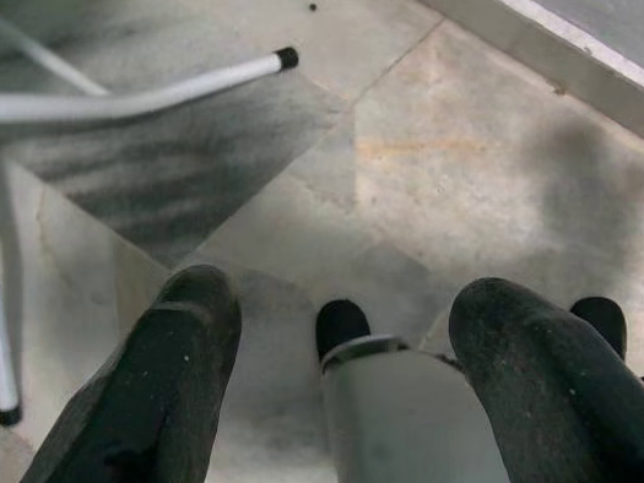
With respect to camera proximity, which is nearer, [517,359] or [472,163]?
[517,359]

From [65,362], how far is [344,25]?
0.582 m

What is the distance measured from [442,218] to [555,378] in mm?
594

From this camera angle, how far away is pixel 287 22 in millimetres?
679

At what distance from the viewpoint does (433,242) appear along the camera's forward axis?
0.643m

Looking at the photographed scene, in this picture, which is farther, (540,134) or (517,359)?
(540,134)

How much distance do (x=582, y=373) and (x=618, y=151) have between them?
0.680 metres

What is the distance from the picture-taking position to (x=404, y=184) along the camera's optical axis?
25.67 inches

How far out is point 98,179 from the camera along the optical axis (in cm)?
67.5

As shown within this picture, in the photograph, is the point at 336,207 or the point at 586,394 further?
the point at 336,207

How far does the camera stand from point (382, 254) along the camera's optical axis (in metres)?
0.645

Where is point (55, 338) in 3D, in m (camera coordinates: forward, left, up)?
(0.658, 0.356, -0.130)

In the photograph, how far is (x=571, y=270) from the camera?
630 millimetres

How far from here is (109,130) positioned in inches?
26.80

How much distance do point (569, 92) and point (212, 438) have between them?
2.269 feet

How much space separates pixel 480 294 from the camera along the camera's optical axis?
0.095 metres

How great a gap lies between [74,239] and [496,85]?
595mm

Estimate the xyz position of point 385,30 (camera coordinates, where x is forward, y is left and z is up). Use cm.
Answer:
(67.0, -8.4, 28.0)

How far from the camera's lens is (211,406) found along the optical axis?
7.6 cm

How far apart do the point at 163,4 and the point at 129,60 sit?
9.2cm

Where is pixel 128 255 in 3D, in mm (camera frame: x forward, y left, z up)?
(663, 258, -19)
